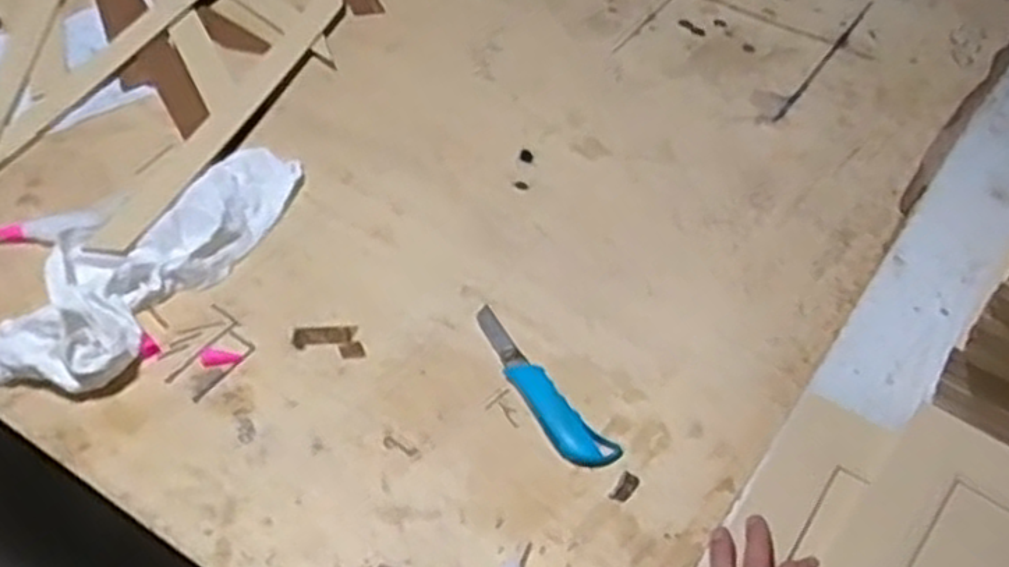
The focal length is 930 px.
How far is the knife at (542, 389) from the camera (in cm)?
86.5
